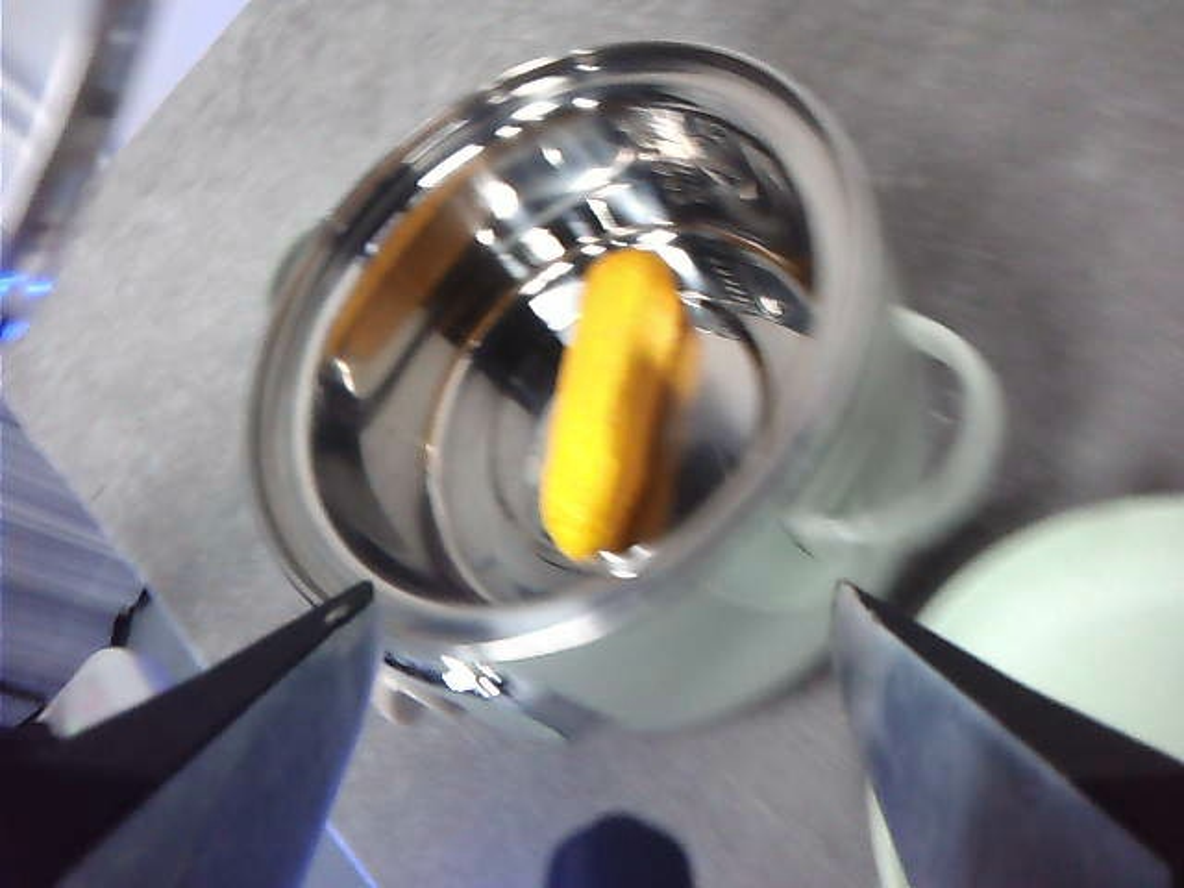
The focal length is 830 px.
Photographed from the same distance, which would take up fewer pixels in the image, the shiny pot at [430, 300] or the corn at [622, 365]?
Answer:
the corn
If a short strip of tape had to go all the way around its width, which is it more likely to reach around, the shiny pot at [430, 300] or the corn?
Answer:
the corn
